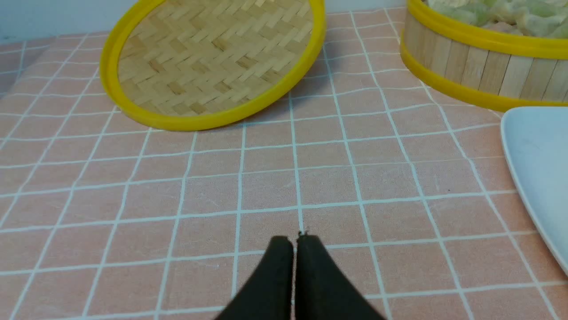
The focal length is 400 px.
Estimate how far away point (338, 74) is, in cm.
45.6
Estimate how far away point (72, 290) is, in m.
0.270
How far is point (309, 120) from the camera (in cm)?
39.5
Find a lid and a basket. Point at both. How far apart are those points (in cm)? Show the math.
Lid: pixel (213, 62), depth ≈ 45.1 cm
Basket: pixel (479, 66), depth ≈ 37.0 cm
Difference in the image plane ≈ 26.0 cm
Depth difference = 45.1 - 37.0 = 8.1 cm
Total distance = √(difference in the image plane² + depth difference²) = √(26.0² + 8.1²) = 27.2 cm
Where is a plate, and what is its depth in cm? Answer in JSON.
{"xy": [536, 169], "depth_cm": 31.1}
